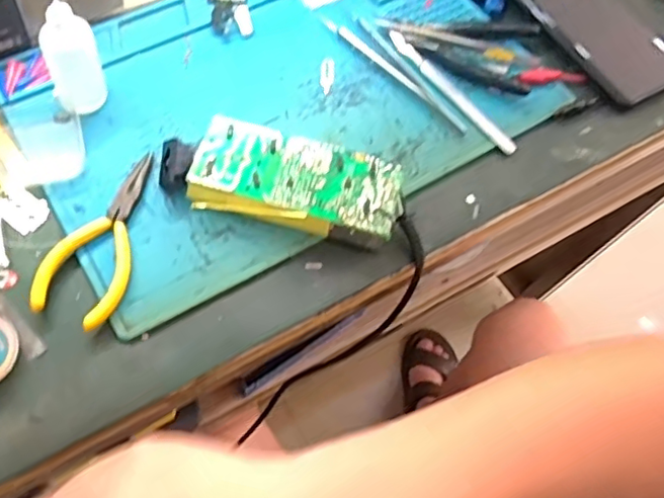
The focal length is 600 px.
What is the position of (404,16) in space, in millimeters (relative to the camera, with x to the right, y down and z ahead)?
(56, -191, 505)

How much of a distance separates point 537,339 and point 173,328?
1.522 feet

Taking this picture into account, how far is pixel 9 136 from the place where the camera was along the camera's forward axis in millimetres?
393

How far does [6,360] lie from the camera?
317 mm

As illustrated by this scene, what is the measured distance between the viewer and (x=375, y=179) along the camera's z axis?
395 mm

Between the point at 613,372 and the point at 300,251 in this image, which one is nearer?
the point at 613,372

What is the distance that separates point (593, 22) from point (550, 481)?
41.8 cm

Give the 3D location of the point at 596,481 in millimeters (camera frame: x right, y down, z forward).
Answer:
(118, 106, 296)

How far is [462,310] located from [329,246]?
35.51 inches

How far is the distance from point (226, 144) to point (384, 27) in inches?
6.93

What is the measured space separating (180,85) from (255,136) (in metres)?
0.088

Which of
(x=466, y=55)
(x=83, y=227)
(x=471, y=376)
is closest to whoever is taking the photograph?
(x=83, y=227)

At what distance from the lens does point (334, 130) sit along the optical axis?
441 millimetres

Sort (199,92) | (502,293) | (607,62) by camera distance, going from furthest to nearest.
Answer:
1. (502,293)
2. (607,62)
3. (199,92)

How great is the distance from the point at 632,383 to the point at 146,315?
259 mm

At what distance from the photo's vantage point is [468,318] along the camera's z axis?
125.8 centimetres

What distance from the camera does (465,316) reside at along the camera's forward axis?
4.128ft

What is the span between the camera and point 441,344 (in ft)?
3.812

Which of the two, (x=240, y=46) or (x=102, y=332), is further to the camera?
(x=240, y=46)

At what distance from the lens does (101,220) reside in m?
0.370

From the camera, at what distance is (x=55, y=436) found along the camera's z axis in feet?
1.038

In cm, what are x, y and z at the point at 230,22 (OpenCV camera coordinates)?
(-8.2, -18.0, 46.7)

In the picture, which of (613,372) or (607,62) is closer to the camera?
(613,372)
